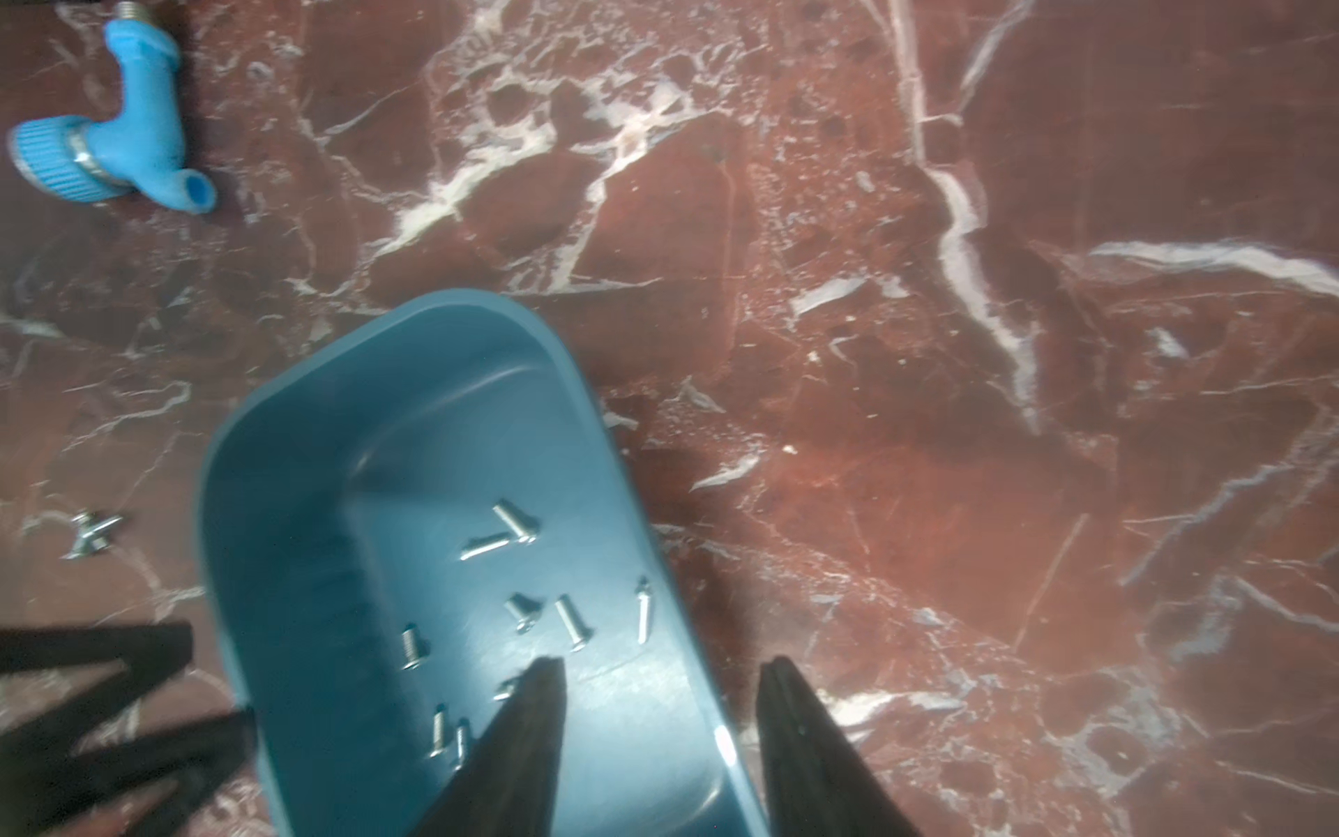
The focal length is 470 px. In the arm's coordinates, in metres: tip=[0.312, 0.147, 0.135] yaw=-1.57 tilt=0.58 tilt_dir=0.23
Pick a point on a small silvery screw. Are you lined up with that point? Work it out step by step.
Small silvery screw: pixel (579, 632)
Where the gripper would land: (688, 601)
Offset right in the picture ≈ -0.057 m
Offset up in the picture ≈ -0.032 m
Picture right, in the arm's axes = (cos(yaw), sin(yaw)) = (cos(-1.57), sin(-1.57)) = (0.001, -1.000)
Picture up, in the arm's axes = (-sin(yaw), cos(yaw)) = (1.000, 0.001)
Move = offset right × picture right + offset up × picture up = -0.057 × (0.001, -1.000) + (-0.032) × (1.000, 0.001) = (-0.032, 0.057) m
New position = tip + move = (0.312, 0.147) + (-0.032, 0.057) = (0.280, 0.204) m
Length of the move = √((-0.032)² + 0.057²) = 0.065 m
Lined up (within 0.02 m)? 0.065 ≥ 0.02, so no
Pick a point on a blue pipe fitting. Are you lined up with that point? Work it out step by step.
Blue pipe fitting: pixel (114, 167)
Where the gripper would land: (688, 601)
Offset right in the picture ≈ -0.310 m
Offset up in the picture ≈ 0.185 m
Picture right, in the arm's axes = (cos(yaw), sin(yaw)) = (cos(-1.57), sin(-1.57)) = (0.001, -1.000)
Picture up, in the arm's axes = (-sin(yaw), cos(yaw)) = (1.000, 0.001)
Move = offset right × picture right + offset up × picture up = -0.310 × (0.001, -1.000) + 0.185 × (1.000, 0.001) = (0.185, 0.310) m
New position = tip + move = (0.312, 0.147) + (0.185, 0.310) = (0.497, 0.457) m
Length of the move = √(0.185² + 0.310²) = 0.361 m
Lined up (within 0.02 m)? 0.361 ≥ 0.02, so no
